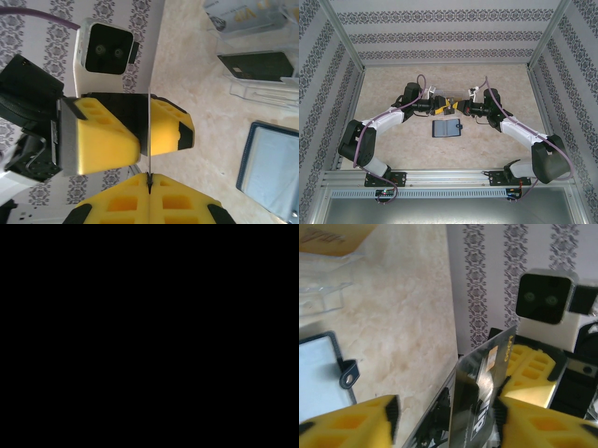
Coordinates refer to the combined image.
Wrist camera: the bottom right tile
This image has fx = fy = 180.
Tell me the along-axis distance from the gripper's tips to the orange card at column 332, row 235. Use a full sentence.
The along-axis distance from the fingertips to the orange card at column 332, row 235 works out to 9.2 centimeters.
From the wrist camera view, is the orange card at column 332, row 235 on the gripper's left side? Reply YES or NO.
YES
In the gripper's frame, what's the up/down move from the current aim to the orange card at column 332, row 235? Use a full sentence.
The vertical component of the orange card at column 332, row 235's offset from the gripper axis, in the wrist image, is 8.1 centimeters up.
